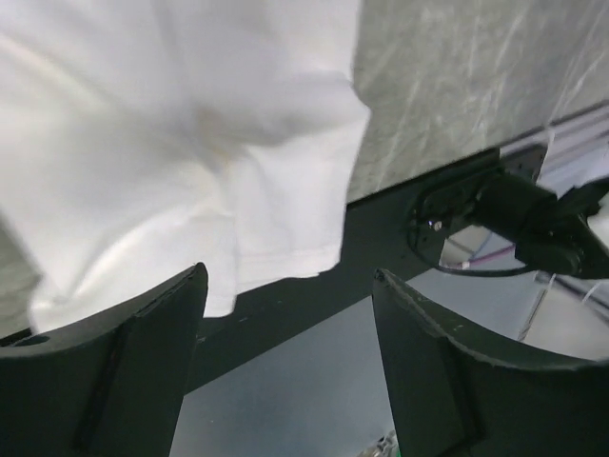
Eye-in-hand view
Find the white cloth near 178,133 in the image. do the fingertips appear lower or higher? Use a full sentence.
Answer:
The fingertips are lower in the image.
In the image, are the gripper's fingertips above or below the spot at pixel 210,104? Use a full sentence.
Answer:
The gripper's fingertips appear below the spot at pixel 210,104 in the image.
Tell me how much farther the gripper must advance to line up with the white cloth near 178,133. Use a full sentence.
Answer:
The gripper's remaining advance to be level with the white cloth near 178,133 is 93 mm.
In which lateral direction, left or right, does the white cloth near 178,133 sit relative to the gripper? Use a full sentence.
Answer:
To line up with the white cloth near 178,133, the gripper must shift left.
